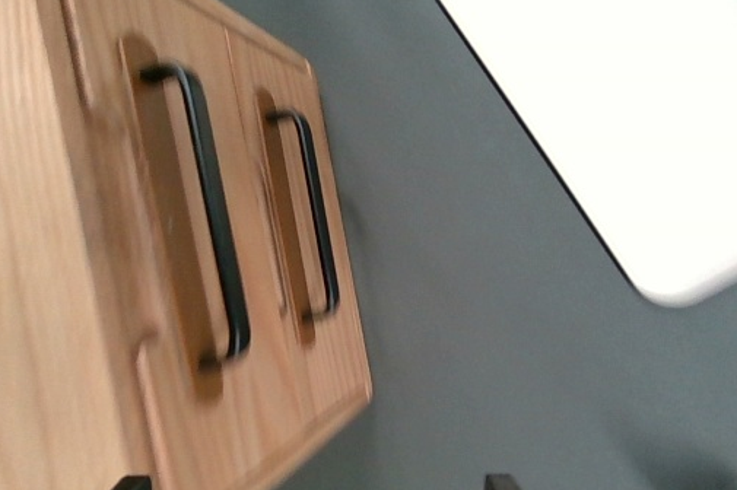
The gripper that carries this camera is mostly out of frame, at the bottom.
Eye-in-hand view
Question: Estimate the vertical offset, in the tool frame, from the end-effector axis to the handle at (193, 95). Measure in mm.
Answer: 138 mm up

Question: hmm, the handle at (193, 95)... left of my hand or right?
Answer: Left

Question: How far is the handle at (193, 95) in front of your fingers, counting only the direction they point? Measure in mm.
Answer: About 158 mm

